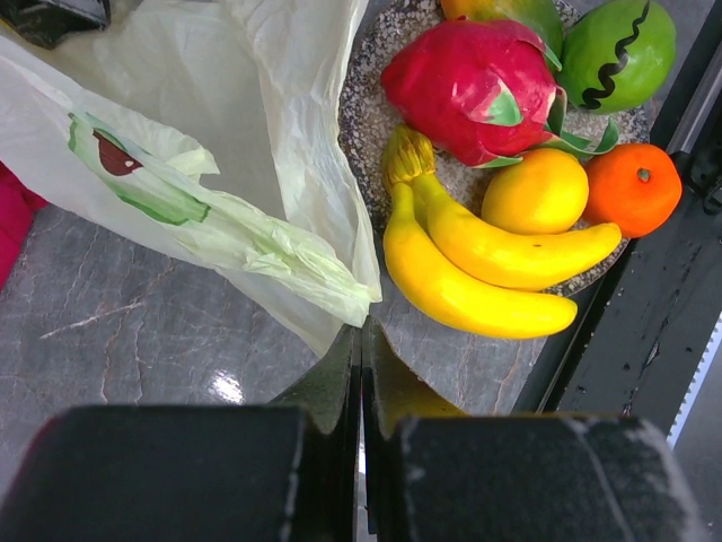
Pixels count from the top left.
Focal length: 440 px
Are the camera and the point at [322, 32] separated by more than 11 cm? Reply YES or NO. YES
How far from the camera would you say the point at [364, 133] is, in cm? 33.2
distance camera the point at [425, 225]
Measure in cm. 29.1
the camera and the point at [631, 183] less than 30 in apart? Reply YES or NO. YES
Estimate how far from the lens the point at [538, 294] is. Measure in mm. 306
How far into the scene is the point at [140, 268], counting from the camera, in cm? 30.6
